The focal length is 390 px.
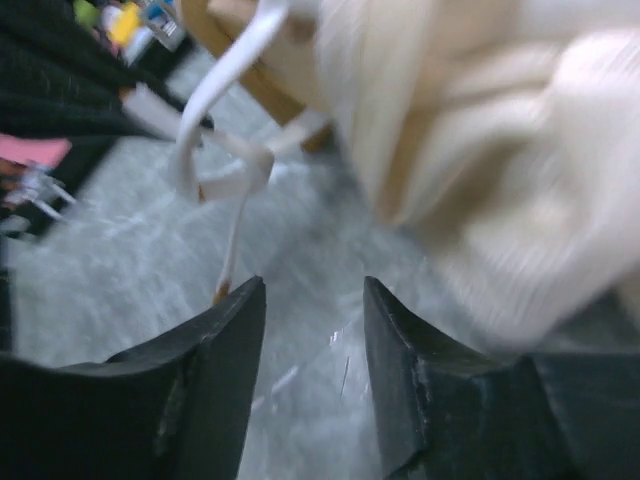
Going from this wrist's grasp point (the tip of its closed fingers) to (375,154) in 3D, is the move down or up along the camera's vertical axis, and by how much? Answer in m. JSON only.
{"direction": "up", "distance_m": 0.040}

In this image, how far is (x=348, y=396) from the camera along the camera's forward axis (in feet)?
0.573

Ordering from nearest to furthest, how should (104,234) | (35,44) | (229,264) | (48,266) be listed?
(35,44), (229,264), (104,234), (48,266)

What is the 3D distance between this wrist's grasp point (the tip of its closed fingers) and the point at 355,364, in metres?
0.052

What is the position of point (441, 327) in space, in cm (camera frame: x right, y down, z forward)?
(4.8, 3.8, 16.7)

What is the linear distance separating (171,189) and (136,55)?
0.149m

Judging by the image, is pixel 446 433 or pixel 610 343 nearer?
pixel 446 433

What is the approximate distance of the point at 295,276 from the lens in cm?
21.3

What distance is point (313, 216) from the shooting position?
223mm

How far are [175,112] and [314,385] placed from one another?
0.134 meters

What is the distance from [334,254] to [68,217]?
0.951ft

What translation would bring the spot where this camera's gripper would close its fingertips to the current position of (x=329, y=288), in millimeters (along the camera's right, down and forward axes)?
(6, 7, 51)

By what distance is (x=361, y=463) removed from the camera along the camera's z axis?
0.162 meters

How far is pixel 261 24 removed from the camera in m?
0.115

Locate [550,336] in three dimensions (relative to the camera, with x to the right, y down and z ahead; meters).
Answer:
(0.084, 0.037, 0.147)

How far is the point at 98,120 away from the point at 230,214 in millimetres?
115

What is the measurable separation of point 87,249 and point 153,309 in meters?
0.115

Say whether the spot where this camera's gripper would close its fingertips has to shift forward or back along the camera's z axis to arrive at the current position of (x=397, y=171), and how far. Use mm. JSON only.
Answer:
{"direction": "back", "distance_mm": 44}

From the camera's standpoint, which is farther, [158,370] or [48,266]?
[48,266]

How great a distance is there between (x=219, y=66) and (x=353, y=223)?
10.9 cm

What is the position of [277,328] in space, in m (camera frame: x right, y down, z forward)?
(-0.026, 0.047, 0.206)

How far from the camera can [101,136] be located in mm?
163

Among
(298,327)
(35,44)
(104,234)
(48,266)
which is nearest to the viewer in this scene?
(35,44)

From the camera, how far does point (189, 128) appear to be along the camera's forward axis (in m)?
0.129

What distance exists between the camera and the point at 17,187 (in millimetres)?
375

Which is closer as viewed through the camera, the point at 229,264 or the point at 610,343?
the point at 610,343

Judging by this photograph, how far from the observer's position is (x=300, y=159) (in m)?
0.245
